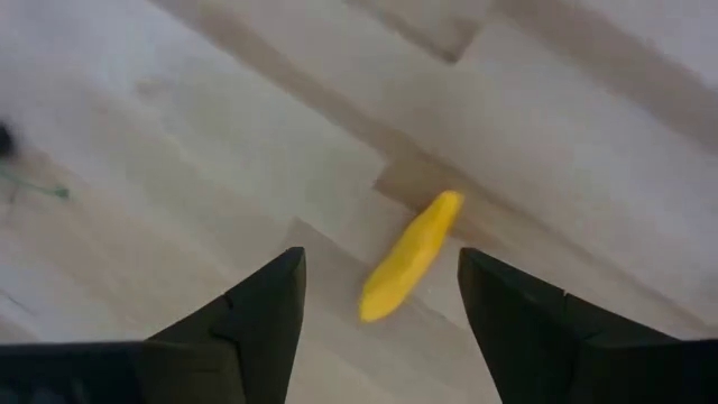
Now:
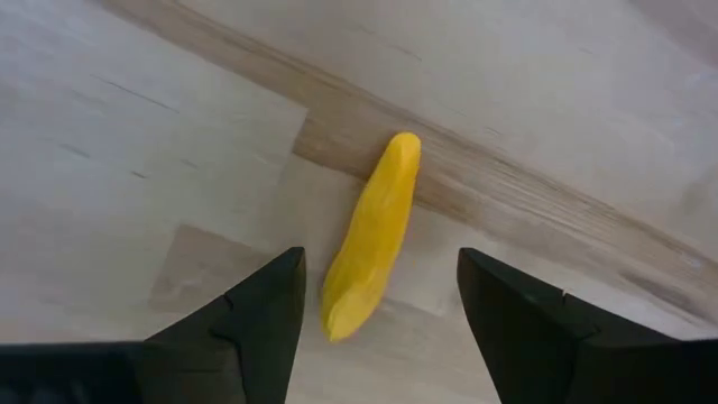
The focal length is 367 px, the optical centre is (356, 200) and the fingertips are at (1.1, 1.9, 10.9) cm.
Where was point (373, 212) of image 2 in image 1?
[419, 236]
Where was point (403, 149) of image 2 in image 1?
[447, 201]
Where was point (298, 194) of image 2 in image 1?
[372, 215]
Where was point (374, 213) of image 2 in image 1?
[419, 237]
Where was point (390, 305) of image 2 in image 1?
[425, 312]
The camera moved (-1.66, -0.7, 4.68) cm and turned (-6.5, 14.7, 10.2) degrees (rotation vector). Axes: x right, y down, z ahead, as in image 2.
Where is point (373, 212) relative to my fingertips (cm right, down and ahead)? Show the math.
Same point in image 1: (419, 236)
Lens distortion: small
Without the rotation = (419, 236) rotated by (6.5, -14.7, -10.2) degrees = (326, 191)
Parallax in x = 326 - 373 = -47 px
Pixels from centre = 326 - 356 = -30 px
Depth = (focal length × move right - pixels from centre × move ahead) / parallax = (367 × (-1.66) - (-30) × 4.68) / (-47) = (-609.22 - (-140.4)) / (-47) = -468.82 / (-47) = 10.0 cm
Right of the camera = (x - centre x) × depth / focal length = (373 - 356) × 10.0 / 367 = 0.5 cm
Down from the camera = (y - centre y) × depth / focal length = (212 - 200) × 10.0 / 367 = 0.3 cm
Offset = (right, down, depth) - fingertips = (0.5, 0.3, 10.0) - (1.1, 1.9, 10.9) = (-0.6, -1.6, -0.9) cm
If I closed now, would that point be between the fingertips? maybe
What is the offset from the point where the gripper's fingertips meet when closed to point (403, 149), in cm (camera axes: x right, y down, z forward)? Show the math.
Same point in image 1: (447, 201)
Lens distortion: small
Without the rotation = (447, 201) rotated by (6.5, -14.7, -10.2) degrees = (347, 152)
Parallax in x = 347 - 403 = -56 px
Pixels from centre = 347 - 356 = -9 px
Depth = (focal length × move right - pixels from centre × move ahead) / parallax = (367 × (-1.66) - (-9) × 4.68) / (-56) = (-609.22 - (-42.12)) / (-56) = -567.1 / (-56) = 10.1 cm
Right of the camera = (x - centre x) × depth / focal length = (403 - 356) × 10.1 / 367 = 1.3 cm
Down from the camera = (y - centre y) × depth / focal length = (149 - 200) × 10.1 / 367 = -1.4 cm
Offset = (right, down, depth) - fingertips = (1.3, -1.4, 10.1) - (1.1, 1.9, 10.9) = (0.2, -3.3, -0.8) cm
If I closed now, would that point be between the fingertips? no
